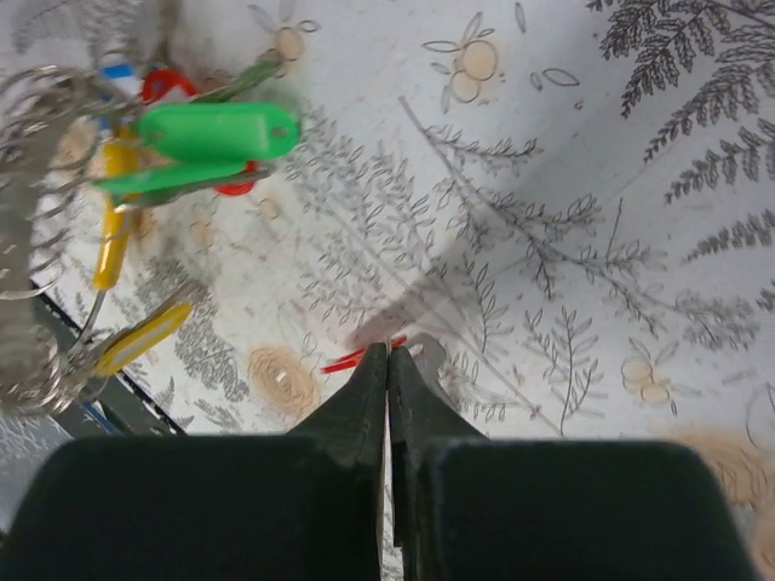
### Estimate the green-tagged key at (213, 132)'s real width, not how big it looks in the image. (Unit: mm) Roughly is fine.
18 mm

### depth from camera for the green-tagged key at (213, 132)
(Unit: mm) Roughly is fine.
150 mm

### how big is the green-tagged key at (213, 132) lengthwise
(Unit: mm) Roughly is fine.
50 mm

